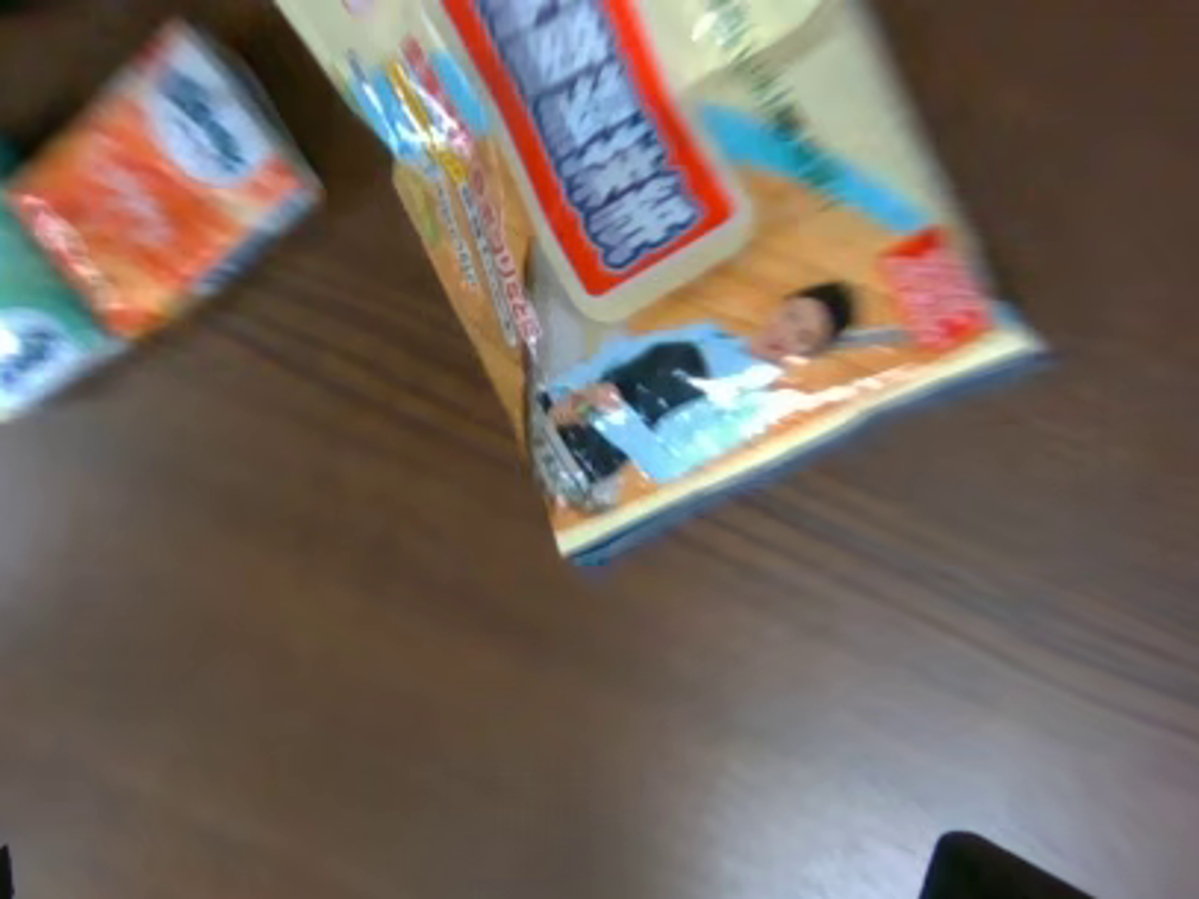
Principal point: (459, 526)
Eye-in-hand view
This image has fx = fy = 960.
<question>Tell me the x, y and z of the packet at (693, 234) as seen from the camera, in centimetres, with x right, y down, z forward.</question>
<answer>(6.0, -7.5, 24.4)</answer>
